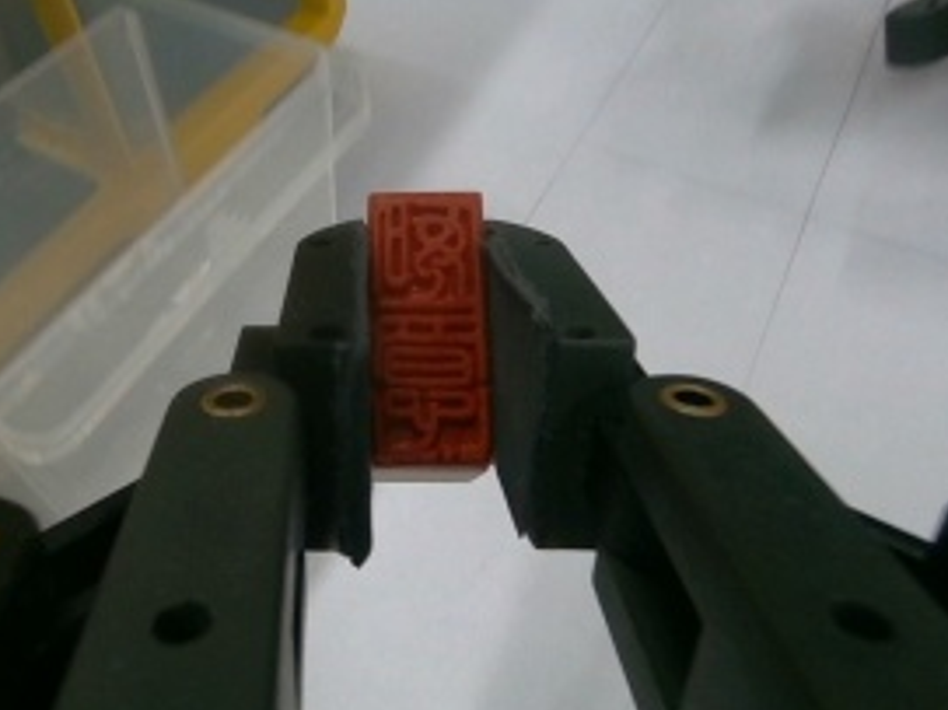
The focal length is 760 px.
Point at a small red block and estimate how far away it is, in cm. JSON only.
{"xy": [428, 334], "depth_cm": 10.7}
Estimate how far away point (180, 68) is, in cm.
21.5
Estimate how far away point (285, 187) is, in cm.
17.8
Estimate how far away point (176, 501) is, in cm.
6.5
